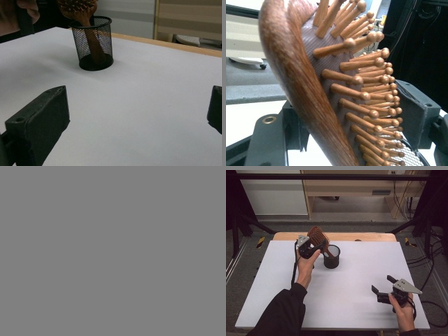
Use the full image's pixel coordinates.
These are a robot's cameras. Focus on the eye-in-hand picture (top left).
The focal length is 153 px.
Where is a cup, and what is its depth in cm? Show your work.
Position in the image: (95, 42)
Opposite edges: (75, 44), (111, 42)
Size in pixels = sqrt((111 - 75)**2 + (44 - 42)**2) = 36 px
Real size ~ 7.6 cm
Distance from the camera = focal length * real size / size in pixels = 153 * 7.6 / 36 = 32.3 cm
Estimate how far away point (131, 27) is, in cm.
161.7
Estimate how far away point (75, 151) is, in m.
0.185
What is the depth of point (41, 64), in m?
0.380
